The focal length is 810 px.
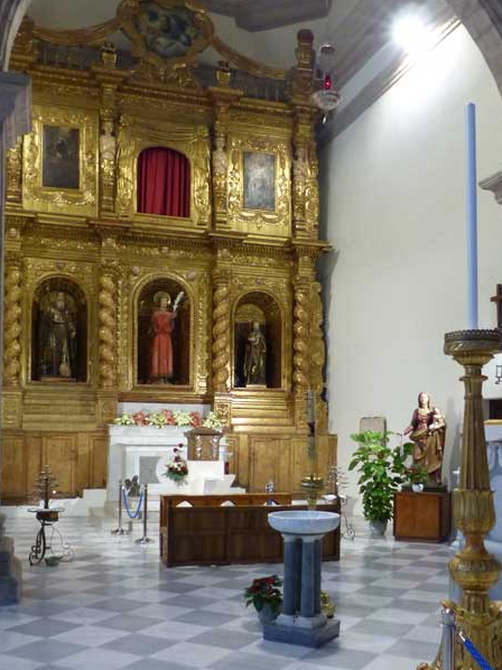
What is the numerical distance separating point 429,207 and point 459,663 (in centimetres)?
1094

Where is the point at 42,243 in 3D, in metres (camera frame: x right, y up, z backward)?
(-4.14, 1.81, -16.08)

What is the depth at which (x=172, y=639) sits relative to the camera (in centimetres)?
596

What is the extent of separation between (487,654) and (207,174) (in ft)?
50.0

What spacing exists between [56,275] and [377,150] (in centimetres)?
673

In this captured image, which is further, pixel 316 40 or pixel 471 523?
pixel 316 40

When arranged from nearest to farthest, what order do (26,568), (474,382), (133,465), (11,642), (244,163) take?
(474,382) → (11,642) → (26,568) → (133,465) → (244,163)

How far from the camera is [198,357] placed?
16.9m

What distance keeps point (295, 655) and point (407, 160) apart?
34.4 feet

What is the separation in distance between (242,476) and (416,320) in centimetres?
507

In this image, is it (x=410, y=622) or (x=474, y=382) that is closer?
(x=474, y=382)

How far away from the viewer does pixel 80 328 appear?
54.6ft

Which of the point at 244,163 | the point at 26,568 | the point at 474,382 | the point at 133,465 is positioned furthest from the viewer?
the point at 244,163

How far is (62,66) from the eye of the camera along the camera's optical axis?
16.3 m

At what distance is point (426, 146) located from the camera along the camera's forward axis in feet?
44.7

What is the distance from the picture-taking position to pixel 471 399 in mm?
2919

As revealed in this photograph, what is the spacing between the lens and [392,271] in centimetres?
1474

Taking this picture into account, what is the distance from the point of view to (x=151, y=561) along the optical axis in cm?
943

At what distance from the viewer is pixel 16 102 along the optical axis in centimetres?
731

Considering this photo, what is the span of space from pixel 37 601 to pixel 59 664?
2.00m

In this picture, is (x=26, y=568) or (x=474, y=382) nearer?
(x=474, y=382)

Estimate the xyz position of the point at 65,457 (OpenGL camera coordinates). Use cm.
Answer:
(-352, -233, -1539)

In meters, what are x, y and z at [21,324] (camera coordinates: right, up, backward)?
(-4.44, 0.21, -15.72)
